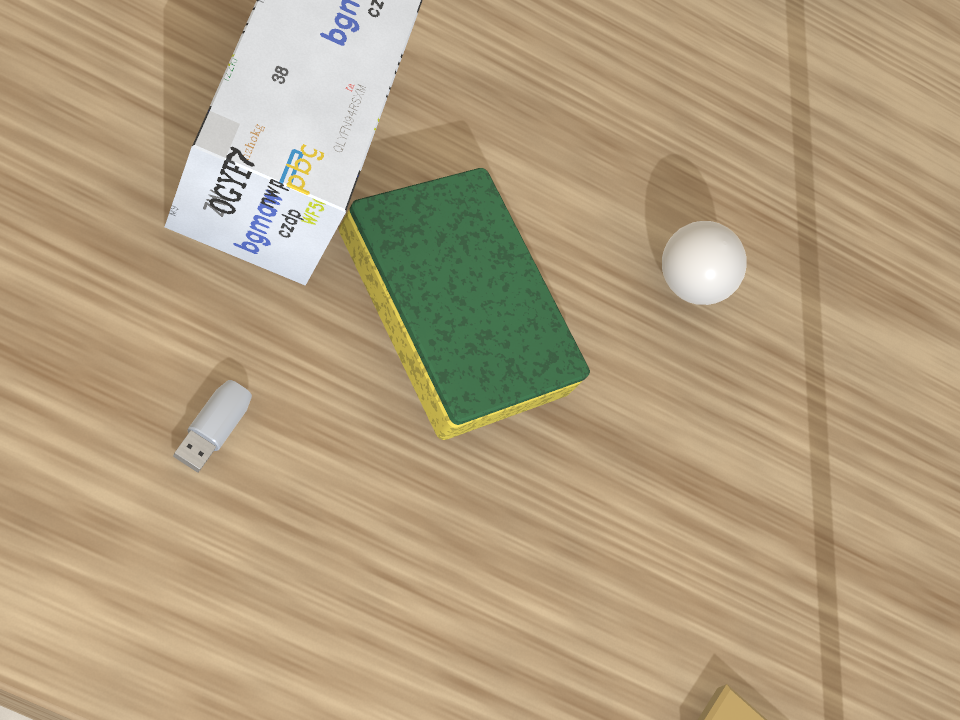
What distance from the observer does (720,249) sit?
66.3 cm

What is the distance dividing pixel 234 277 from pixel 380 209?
0.228 feet

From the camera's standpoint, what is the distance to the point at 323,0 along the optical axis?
60.7 cm

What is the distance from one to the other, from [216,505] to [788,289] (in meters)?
0.315

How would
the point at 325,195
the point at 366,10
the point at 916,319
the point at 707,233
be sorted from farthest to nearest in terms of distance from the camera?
the point at 916,319 → the point at 707,233 → the point at 366,10 → the point at 325,195

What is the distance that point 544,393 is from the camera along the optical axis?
61.9cm

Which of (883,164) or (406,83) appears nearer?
(406,83)

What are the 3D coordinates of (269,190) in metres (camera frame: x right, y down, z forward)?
(-0.083, -0.067, 0.568)

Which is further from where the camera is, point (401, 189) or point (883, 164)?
point (883, 164)

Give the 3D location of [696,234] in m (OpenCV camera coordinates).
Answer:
(0.101, -0.058, 0.668)

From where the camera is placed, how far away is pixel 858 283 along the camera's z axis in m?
0.739

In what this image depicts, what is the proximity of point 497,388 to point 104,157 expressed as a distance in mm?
195

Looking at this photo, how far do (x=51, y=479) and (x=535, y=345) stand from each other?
20.9 cm

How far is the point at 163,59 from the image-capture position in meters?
0.645

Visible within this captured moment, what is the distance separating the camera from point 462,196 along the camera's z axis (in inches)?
25.28

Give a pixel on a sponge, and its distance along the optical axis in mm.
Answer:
(462,301), 619 mm

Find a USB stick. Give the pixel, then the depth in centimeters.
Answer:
[213, 424], 57.1 centimeters

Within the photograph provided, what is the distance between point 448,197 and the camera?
2.097 feet

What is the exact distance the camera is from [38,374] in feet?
1.854
